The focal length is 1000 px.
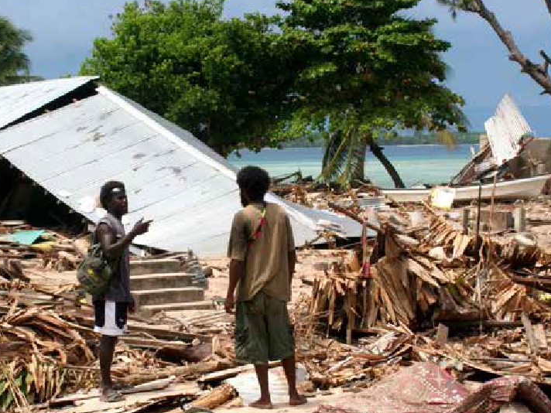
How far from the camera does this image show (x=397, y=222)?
1407cm

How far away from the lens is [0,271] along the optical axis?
43.2 ft

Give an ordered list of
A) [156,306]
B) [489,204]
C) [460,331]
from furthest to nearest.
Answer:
[489,204]
[156,306]
[460,331]

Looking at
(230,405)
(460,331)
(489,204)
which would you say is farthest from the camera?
(489,204)

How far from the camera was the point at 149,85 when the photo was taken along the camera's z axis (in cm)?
3315

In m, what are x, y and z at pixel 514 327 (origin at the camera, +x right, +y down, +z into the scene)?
(2.29, 1.16, 9.81)

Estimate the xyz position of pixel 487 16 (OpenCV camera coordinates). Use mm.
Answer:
(8768, -7867, 41743)

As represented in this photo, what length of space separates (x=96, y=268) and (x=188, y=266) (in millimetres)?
6286

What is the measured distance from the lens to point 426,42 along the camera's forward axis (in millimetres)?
33815

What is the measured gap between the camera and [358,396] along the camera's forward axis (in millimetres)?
6767

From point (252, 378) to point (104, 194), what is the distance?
1713 mm

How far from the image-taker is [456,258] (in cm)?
1081

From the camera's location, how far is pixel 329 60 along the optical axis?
1344 inches

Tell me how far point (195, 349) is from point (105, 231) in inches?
82.3

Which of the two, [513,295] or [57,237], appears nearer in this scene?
[513,295]

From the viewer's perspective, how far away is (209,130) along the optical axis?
115 feet

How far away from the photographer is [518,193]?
28.4 m

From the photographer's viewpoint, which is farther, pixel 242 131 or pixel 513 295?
pixel 242 131

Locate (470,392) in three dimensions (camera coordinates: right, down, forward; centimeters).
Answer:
(115, 110, 604)

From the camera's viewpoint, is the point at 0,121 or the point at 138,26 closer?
the point at 0,121

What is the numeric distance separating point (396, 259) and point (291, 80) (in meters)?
26.3

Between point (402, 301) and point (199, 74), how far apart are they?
25.1 metres

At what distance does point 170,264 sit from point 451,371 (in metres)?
6.32
